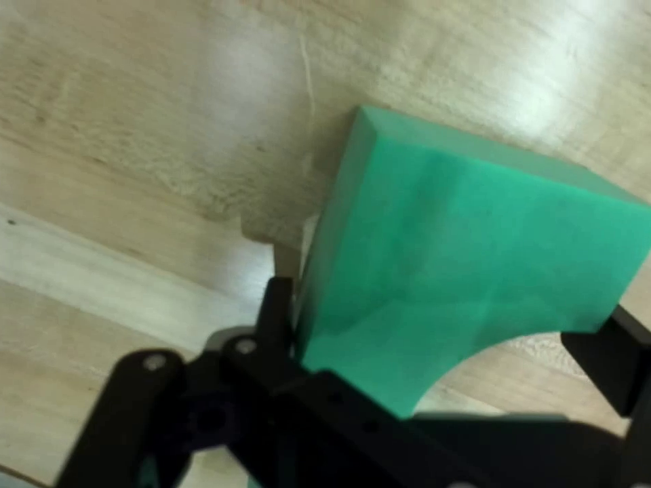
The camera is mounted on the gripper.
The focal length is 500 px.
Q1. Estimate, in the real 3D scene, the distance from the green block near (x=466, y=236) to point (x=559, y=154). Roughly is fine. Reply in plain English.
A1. They're about 5 cm apart.

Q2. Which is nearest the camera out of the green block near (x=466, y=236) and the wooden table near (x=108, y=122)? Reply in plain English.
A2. The green block is closer to the camera.

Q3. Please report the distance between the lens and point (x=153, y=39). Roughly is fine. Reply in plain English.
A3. Approximately 13 cm.

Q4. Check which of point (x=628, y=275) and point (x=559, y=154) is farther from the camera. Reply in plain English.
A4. Point (x=559, y=154).

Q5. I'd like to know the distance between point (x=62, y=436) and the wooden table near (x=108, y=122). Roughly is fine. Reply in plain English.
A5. Around 13 cm.

